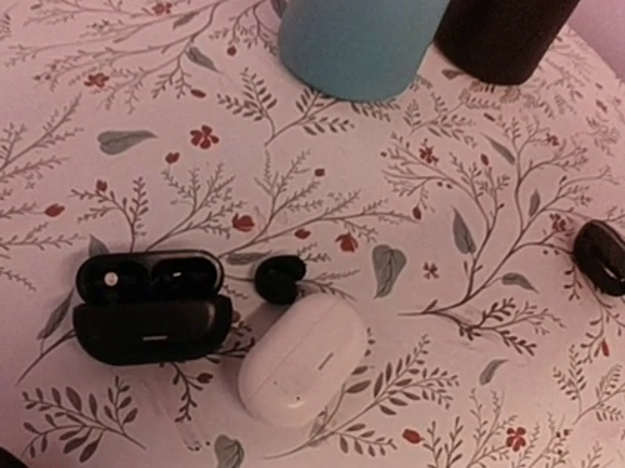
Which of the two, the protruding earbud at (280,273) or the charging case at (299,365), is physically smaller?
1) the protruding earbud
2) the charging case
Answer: 1
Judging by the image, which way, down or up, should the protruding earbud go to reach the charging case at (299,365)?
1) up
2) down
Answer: 2
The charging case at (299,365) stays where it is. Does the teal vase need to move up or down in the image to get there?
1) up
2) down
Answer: 2
